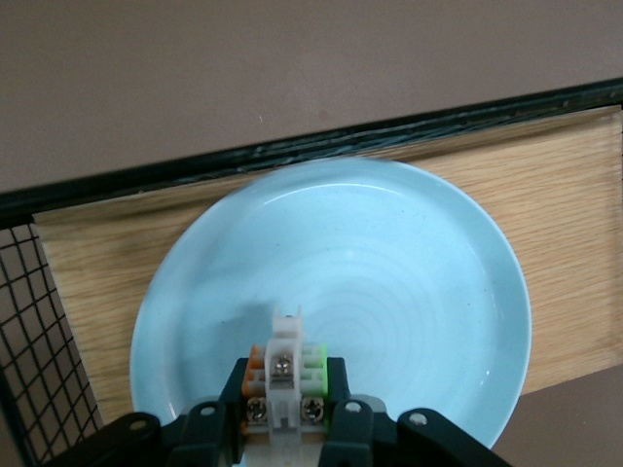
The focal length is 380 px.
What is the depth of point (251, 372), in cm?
13.7
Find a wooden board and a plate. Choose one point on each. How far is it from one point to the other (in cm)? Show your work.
Wooden board: pixel (546, 175), depth ≈ 19.9 cm
Plate: pixel (403, 276), depth ≈ 18.9 cm
Difference across the image ≈ 9.5 cm
Depth difference = 19.9 − 18.9 = 1.0 cm
Distance = √(difference across the image² + depth difference²) = √(9.5² + 1.0²) = 9.6 cm
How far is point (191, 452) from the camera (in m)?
0.090
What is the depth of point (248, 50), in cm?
30.6
